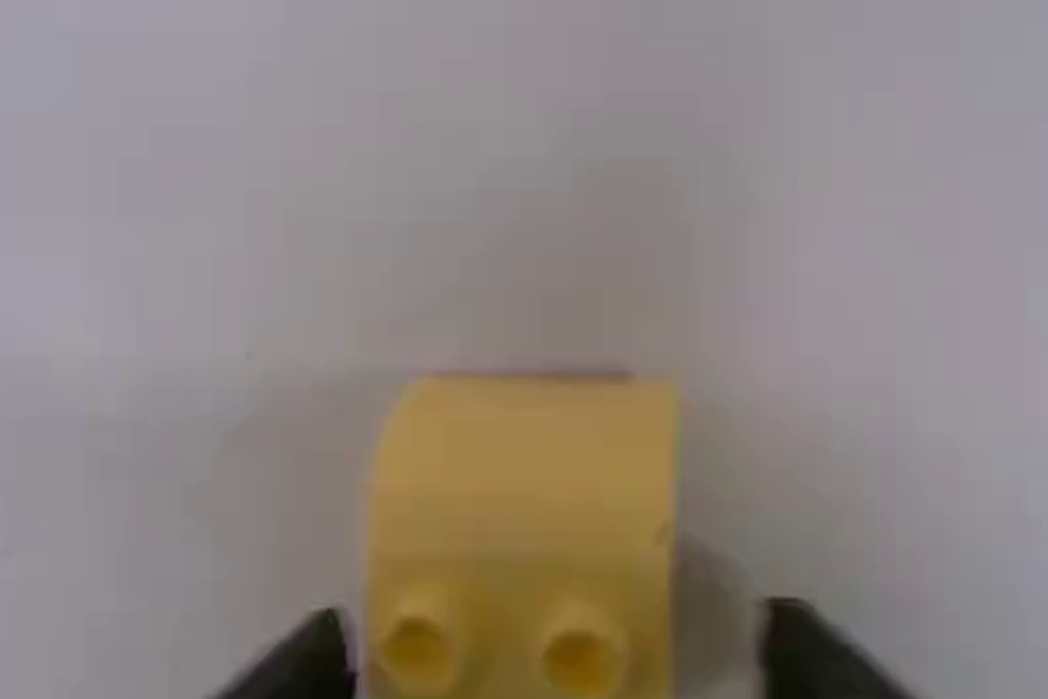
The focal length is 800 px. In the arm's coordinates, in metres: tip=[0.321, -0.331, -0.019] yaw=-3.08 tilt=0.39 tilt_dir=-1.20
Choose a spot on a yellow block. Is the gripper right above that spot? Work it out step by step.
Yellow block: pixel (520, 474)
Going straight down, the gripper lands at: (559, 647)
Error right in the image ≈ 0.000 m
Error up in the image ≈ 0.026 m
Image right, in the arm's axes = (cos(yaw), sin(yaw)) = (cos(-3.08), sin(-3.08)) = (-0.998, -0.062)
Image up, in the arm's axes = (-sin(yaw), cos(yaw)) = (0.062, -0.998)
Move = error right × image right + error up × image up = 0.000 × (-0.998, -0.062) + 0.026 × (0.062, -0.998) = (0.002, -0.026) m
Target = tip + move = (0.321, -0.331) + (0.002, -0.026) = (0.323, -0.357) m
Length of the move = √(0.002² + (-0.026)²) = 0.026 m
Lined up (within 0.02 m)? 0.026 ≥ 0.02, so no
